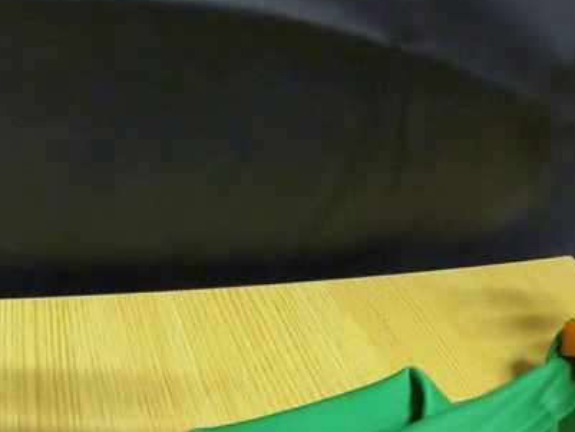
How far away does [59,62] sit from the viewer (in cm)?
15.7

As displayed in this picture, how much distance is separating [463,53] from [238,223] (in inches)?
7.33

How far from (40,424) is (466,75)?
0.314m

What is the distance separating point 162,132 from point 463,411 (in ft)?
0.719

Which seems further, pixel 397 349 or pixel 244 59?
pixel 397 349

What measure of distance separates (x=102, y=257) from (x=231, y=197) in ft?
0.254

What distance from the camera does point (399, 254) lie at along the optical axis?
1.136ft

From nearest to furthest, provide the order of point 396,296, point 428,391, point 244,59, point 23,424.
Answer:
point 23,424 → point 244,59 → point 428,391 → point 396,296

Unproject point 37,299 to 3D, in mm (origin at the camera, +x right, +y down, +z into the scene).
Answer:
(-123, 47, 201)

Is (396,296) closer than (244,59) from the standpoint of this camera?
No

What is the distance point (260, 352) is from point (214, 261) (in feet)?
0.226

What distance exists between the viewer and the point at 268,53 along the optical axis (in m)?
0.199

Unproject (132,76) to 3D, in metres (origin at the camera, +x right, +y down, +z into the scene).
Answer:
(-0.059, -0.067, 0.176)

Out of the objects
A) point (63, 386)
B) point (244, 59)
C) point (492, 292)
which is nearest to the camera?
point (63, 386)

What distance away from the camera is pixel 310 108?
0.749 feet

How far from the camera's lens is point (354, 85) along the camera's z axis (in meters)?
0.232

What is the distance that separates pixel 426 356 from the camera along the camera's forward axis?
0.265 meters

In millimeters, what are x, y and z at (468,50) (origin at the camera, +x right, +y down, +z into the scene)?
(122, -115, 255)

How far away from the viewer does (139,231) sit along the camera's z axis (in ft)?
0.741

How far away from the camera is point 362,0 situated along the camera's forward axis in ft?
0.670

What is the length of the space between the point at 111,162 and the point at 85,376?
0.110m

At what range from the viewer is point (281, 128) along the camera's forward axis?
0.747 feet

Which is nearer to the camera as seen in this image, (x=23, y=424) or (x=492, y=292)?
(x=23, y=424)
